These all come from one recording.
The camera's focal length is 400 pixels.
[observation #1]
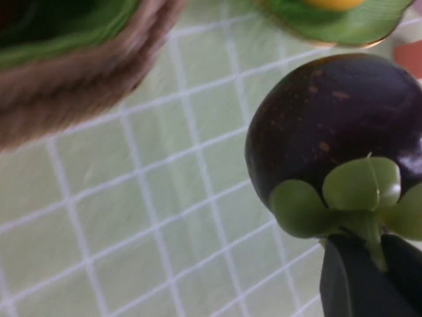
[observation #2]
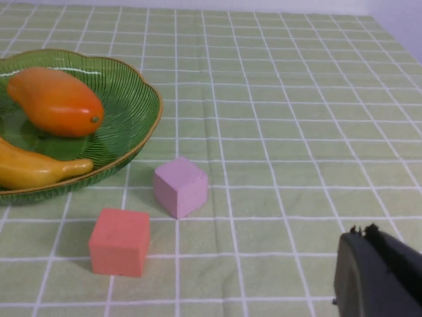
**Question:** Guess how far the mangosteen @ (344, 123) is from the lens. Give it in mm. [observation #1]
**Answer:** approximately 109 millimeters

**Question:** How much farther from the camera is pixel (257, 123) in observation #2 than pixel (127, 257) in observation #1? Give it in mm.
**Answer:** 207 millimeters

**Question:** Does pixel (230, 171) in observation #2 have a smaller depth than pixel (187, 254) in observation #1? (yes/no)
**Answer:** no

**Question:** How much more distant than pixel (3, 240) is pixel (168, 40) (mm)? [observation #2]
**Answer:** approximately 345 millimeters

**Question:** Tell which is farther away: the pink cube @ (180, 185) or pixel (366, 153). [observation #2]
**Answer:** pixel (366, 153)

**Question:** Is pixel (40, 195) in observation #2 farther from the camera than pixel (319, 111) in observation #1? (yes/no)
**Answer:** yes

